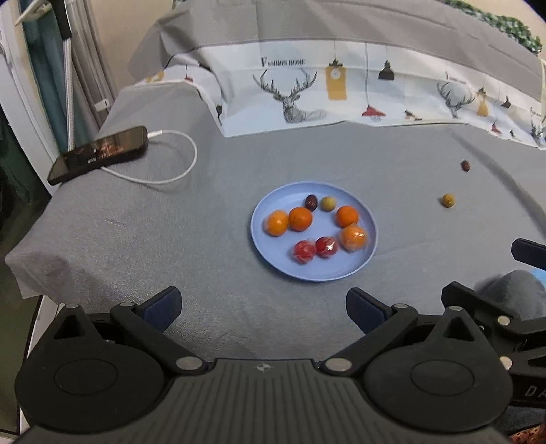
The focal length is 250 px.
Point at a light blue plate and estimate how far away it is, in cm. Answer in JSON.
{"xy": [275, 250], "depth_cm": 37.9}
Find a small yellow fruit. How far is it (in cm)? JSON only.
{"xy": [448, 201], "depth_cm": 41.6}
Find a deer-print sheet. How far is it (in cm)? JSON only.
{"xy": [262, 87], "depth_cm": 63.9}
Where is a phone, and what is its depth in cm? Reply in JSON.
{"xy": [126, 145], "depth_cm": 29.8}
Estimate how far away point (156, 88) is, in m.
0.45
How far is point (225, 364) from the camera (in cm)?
6.0
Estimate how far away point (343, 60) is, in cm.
60.1
